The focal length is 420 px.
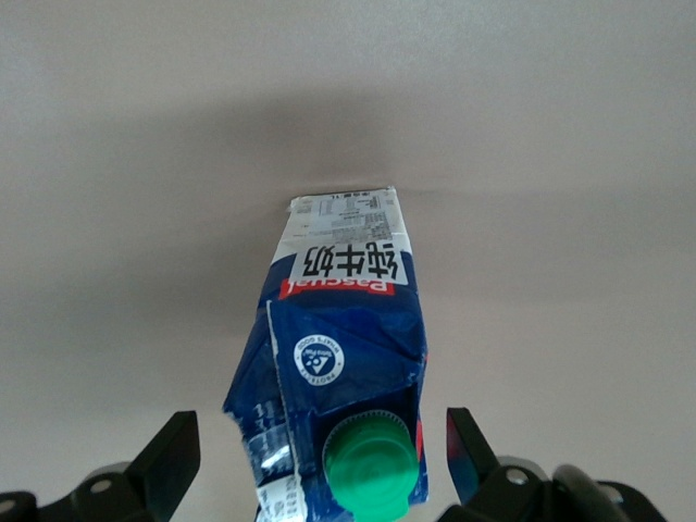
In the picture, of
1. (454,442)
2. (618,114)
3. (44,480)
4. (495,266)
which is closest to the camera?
(454,442)

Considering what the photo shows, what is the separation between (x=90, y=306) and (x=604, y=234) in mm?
409

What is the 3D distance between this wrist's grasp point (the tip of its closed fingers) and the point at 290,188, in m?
0.180

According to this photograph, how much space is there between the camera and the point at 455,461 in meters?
0.136

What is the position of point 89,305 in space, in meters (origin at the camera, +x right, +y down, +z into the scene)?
(-0.214, 0.035, 0.342)

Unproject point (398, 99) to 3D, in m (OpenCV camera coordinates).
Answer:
(0.031, -0.107, 0.275)

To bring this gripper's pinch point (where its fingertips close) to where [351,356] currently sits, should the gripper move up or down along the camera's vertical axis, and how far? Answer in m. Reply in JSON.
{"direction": "up", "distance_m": 0.028}

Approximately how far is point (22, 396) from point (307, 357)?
387mm

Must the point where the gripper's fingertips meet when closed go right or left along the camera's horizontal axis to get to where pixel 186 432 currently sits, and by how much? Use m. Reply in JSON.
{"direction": "left", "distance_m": 0.043}

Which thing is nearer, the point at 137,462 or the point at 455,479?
the point at 137,462

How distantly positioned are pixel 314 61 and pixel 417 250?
0.491 ft

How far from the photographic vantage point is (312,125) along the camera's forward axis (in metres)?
0.282

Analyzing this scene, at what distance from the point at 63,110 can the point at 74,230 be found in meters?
0.087

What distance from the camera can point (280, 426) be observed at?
0.135 meters

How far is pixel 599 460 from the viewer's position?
41.6 centimetres

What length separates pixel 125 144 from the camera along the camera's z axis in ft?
0.944

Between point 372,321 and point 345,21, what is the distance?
200mm

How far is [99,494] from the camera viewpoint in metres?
0.100

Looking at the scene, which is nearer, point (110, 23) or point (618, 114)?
point (110, 23)

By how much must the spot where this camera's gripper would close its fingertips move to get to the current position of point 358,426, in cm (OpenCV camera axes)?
(1.3, -0.8, -3.0)

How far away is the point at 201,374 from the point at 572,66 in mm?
369

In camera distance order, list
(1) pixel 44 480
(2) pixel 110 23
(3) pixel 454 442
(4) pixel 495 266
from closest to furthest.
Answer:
(3) pixel 454 442 → (2) pixel 110 23 → (4) pixel 495 266 → (1) pixel 44 480

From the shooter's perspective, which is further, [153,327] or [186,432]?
[153,327]

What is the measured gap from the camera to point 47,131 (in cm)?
28.4

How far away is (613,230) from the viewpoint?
1.023 feet

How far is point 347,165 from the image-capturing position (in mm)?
293

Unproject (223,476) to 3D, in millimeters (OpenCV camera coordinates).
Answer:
(-130, 220, 428)
